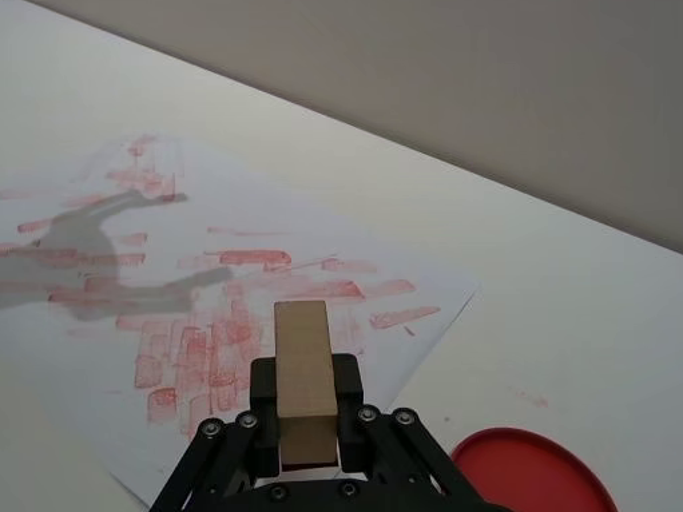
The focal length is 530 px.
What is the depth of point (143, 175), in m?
0.379
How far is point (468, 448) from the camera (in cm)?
21.3
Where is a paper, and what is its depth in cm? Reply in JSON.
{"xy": [106, 268], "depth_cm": 29.8}
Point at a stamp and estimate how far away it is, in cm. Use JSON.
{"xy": [304, 374], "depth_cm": 15.5}
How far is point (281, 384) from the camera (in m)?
0.154
